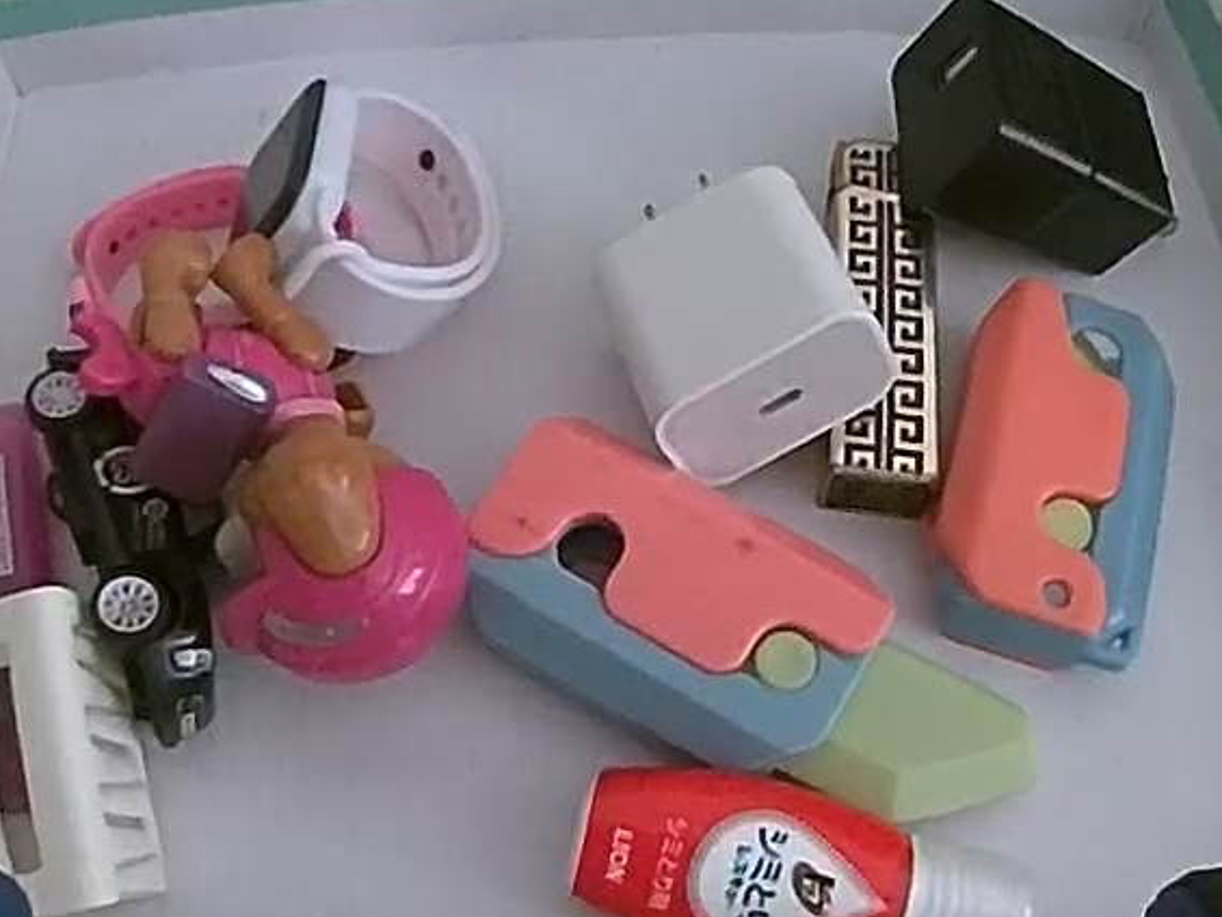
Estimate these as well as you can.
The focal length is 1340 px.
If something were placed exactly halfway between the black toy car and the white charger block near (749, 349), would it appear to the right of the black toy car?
Yes.

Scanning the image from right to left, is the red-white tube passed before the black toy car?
Yes.

